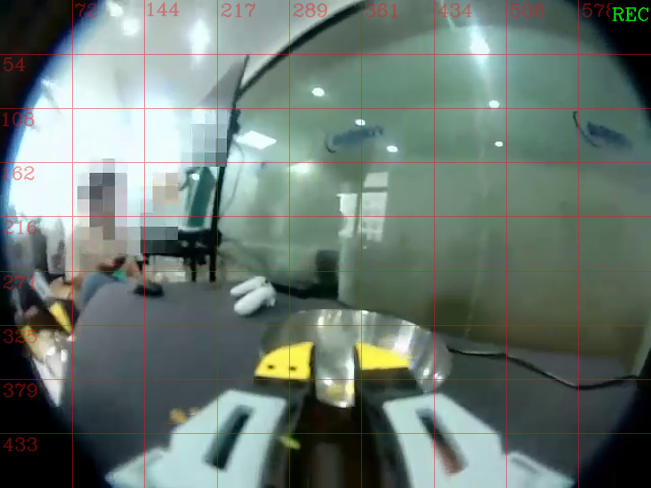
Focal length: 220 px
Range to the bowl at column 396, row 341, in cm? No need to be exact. 26cm
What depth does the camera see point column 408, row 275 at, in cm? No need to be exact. 52cm
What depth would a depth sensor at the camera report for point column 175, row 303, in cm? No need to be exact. 41cm
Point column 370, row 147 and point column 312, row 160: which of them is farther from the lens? Point column 312, row 160
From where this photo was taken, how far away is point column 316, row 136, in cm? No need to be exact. 76cm
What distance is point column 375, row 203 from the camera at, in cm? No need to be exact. 59cm
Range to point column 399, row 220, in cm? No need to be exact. 54cm
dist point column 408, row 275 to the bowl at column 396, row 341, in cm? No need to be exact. 29cm
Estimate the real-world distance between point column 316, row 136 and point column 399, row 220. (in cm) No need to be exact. 49cm
